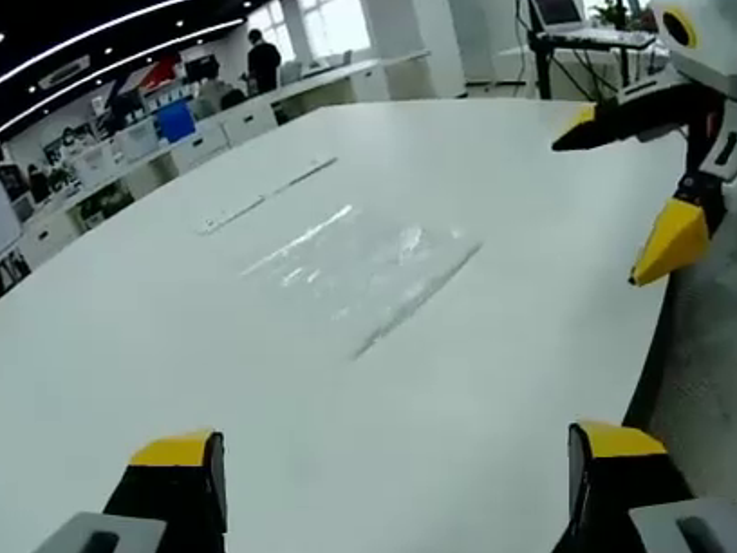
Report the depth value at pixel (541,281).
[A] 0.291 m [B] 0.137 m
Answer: A
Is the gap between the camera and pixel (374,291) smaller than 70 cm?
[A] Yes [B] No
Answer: A
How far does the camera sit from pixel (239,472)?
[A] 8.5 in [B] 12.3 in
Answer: A
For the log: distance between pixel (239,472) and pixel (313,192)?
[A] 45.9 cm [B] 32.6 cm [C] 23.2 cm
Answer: A
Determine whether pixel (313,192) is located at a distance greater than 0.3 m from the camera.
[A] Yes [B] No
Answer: A
